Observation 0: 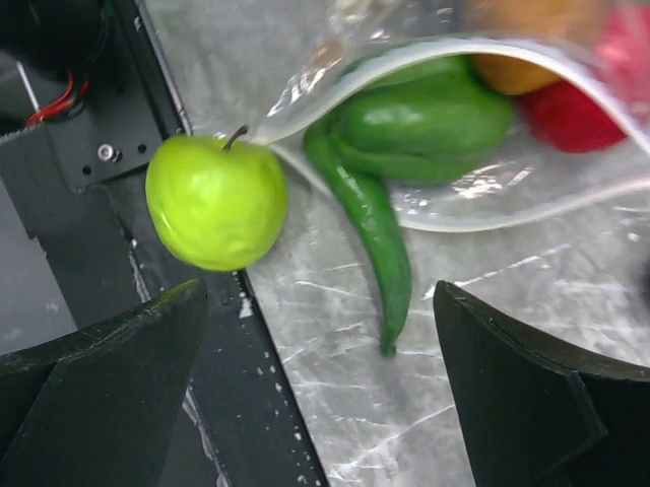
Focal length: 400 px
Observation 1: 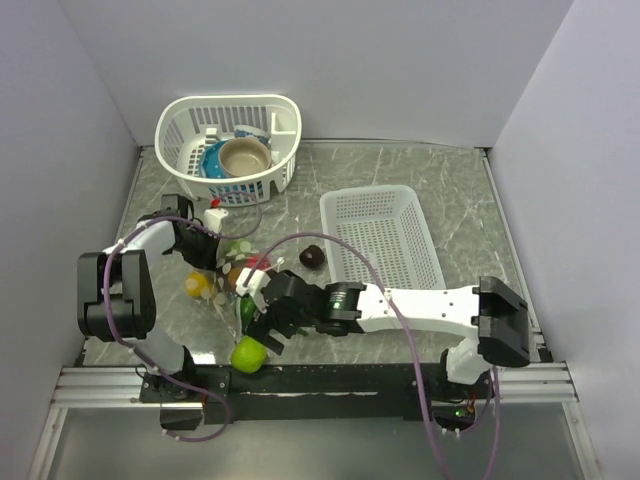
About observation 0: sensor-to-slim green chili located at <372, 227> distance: 23.9cm
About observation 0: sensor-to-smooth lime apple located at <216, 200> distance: 20.3cm
